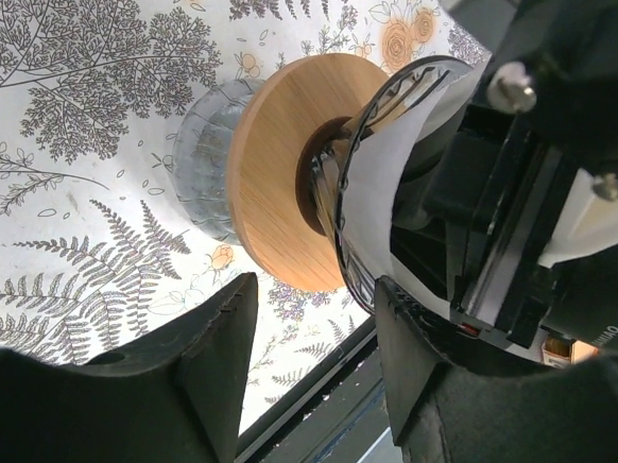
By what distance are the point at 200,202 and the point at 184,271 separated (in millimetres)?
49

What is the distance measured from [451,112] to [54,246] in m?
0.218

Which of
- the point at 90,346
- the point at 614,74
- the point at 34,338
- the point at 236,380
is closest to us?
the point at 614,74

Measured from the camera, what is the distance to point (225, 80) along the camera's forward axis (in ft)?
0.891

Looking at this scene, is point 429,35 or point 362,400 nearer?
point 429,35

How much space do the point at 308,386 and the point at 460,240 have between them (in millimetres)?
334

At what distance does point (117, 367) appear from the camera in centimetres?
6.4

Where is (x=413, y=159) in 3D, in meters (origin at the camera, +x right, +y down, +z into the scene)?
(0.036, -0.025, 0.143)

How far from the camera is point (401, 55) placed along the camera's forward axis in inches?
14.49

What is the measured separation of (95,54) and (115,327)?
0.162 metres

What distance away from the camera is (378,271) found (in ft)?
0.466

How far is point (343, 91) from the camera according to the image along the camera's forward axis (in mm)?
197

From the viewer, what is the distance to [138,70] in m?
0.238

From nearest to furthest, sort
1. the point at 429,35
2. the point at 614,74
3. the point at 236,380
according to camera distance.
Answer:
the point at 614,74 < the point at 236,380 < the point at 429,35

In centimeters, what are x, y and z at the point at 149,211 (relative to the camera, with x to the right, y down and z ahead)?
(-10.0, -1.2, 26.1)

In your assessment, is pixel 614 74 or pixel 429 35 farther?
pixel 429 35

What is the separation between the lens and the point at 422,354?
0.078 m

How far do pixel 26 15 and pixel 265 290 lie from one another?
0.745 ft

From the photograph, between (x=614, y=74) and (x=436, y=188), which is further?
(x=436, y=188)

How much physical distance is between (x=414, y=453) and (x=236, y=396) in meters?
0.049

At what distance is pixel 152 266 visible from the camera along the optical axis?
271 mm

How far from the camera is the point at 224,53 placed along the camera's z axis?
0.875 ft

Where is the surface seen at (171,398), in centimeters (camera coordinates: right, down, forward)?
(-2.1, 2.5, 6.3)
